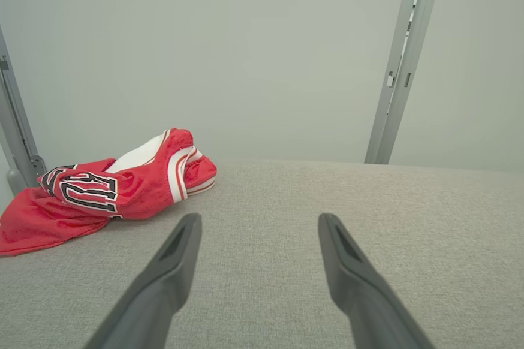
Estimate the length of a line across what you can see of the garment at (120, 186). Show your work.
True size ≈ 26.4 cm
Edge pixels: (0, 227), (206, 157)
Apparent size = √((206 − 0)² + (227 − 157)²) = 218 px
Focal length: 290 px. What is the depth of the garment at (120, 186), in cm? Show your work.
Depth = focal length × true size / apparent size = 290 × 26.4 / 218 = 35.1 cm
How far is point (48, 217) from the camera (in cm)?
32.6
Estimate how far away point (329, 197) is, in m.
0.402
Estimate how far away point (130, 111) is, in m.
0.796
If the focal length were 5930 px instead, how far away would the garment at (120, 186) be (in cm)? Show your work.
Depth = focal length × true size / apparent size = 5930 × 26.4 / 218 = 718.1 cm
